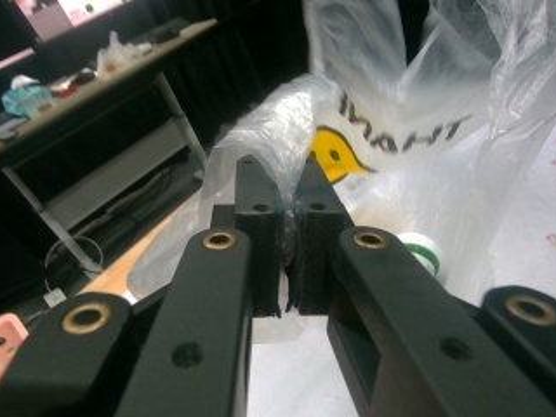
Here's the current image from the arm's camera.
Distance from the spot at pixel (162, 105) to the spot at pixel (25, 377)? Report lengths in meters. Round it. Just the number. 1.89
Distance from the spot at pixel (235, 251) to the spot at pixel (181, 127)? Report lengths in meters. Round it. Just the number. 1.83
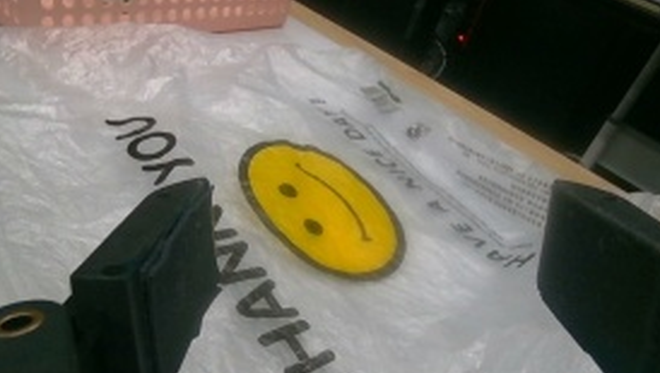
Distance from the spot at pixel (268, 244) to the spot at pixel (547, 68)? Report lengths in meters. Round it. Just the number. 1.73
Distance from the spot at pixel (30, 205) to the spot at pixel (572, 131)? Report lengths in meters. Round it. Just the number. 1.70
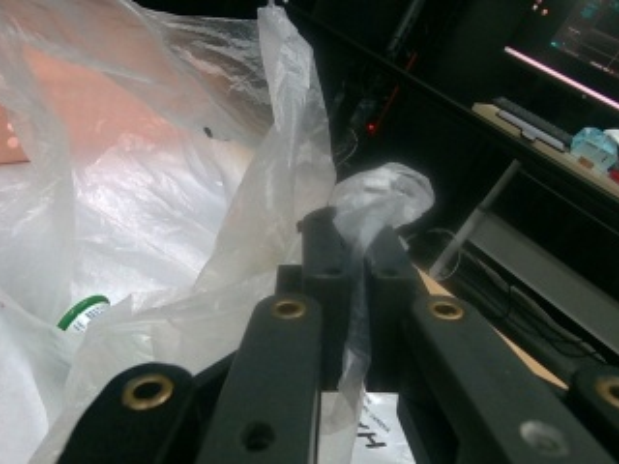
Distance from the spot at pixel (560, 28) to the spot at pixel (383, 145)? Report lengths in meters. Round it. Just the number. 0.90
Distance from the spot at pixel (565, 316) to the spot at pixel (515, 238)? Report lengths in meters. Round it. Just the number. 0.33
